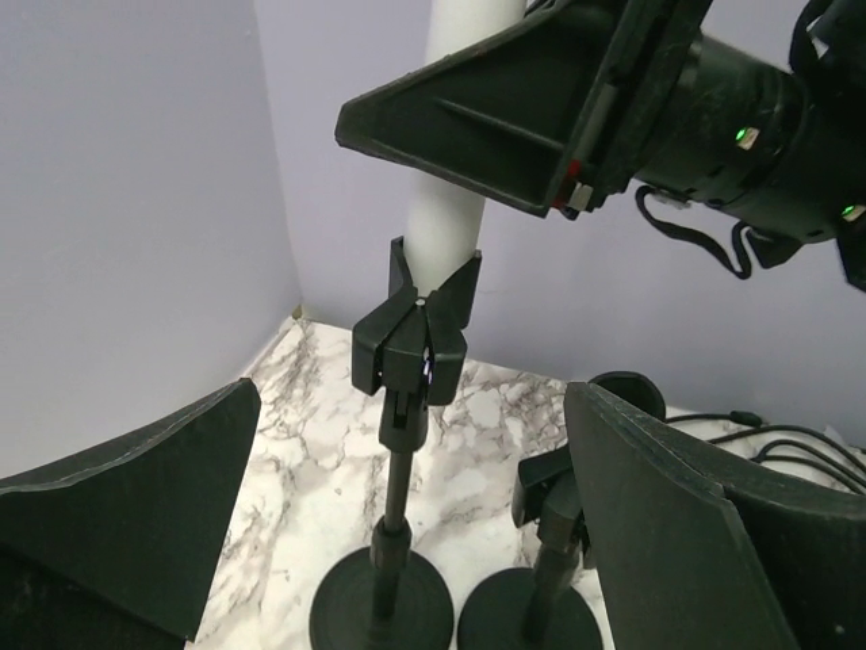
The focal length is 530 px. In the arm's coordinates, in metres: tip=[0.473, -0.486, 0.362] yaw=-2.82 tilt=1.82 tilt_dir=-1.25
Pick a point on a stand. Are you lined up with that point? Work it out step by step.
Stand: pixel (409, 355)
Spot straight below the gripper: below the image
Gap right in the image ≈ -0.003 m
Gap up in the image ≈ 0.043 m
Image right, in the arm's axes = (cos(yaw), sin(yaw)) = (cos(-2.82), sin(-2.82)) = (-0.949, -0.316)
Image up, in the arm's axes = (-sin(yaw), cos(yaw)) = (0.316, -0.949)
Move = gap right × image right + gap up × image up = -0.003 × (-0.949, -0.316) + 0.043 × (0.316, -0.949) = (0.016, -0.040) m
New position = tip + move = (0.473, -0.486) + (0.016, -0.040) = (0.489, -0.526) m
Length of the move = √(0.016² + (-0.040)²) = 0.043 m
Lined up (within 0.02 m)? 0.043 ≥ 0.02, so no
